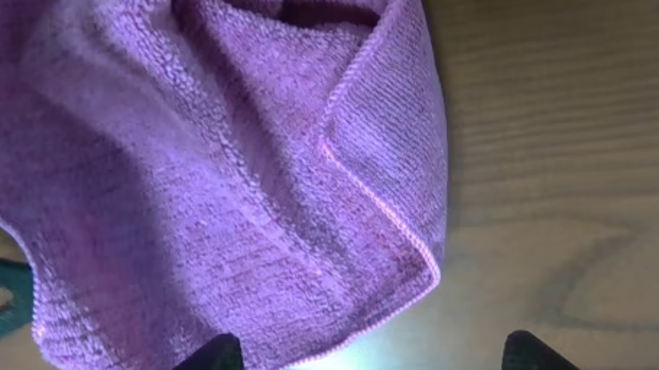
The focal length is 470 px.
The surface at (192, 278) has a depth from the camera of 0.219 m.
The surface at (455, 15) has a depth from the camera of 0.200 m.
The surface at (135, 331) has a depth from the camera of 0.218 m.
The surface at (125, 255) has a depth from the camera of 0.218 m.
The surface at (496, 120) has a depth from the camera of 0.205 m.
The surface at (97, 174) has a depth from the camera of 0.216 m.
From the viewpoint of this photo, the surface at (610, 55) is 0.195 m away.
